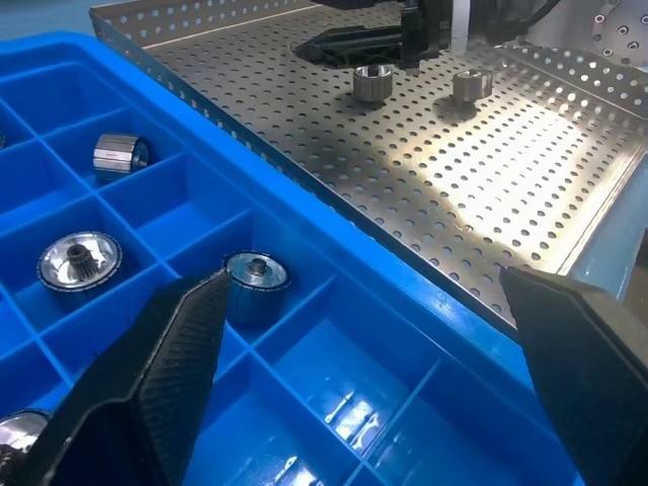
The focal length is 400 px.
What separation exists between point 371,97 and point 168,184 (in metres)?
0.219

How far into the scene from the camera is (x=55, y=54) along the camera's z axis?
9.71 inches

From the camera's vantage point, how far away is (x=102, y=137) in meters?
0.229

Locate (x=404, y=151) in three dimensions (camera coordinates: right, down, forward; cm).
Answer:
(6.8, -7.9, 33.4)

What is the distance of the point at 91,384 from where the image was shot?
60mm

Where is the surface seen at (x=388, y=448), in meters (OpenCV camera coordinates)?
(0.027, 0.085, 0.165)

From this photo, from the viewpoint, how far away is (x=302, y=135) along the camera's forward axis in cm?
33.0

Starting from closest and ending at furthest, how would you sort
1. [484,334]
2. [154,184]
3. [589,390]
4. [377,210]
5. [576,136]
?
[589,390], [484,334], [154,184], [377,210], [576,136]

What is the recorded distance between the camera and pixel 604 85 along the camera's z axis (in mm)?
454

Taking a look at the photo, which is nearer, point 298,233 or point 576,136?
point 298,233

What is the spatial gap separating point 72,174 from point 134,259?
0.057m

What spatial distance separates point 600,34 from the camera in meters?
0.241

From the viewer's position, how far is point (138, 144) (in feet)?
0.762

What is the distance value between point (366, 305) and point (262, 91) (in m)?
0.263

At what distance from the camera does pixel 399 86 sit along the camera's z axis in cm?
40.9

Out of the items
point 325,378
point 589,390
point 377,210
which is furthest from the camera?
point 377,210

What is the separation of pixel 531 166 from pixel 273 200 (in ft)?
0.861

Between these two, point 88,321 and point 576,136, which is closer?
point 88,321

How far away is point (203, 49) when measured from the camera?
0.407 m

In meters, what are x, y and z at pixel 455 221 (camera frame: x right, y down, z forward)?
(0.095, -0.017, 0.285)

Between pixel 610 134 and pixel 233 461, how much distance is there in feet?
1.497

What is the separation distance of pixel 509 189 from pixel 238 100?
243 mm

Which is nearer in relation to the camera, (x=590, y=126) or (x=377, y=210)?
(x=377, y=210)
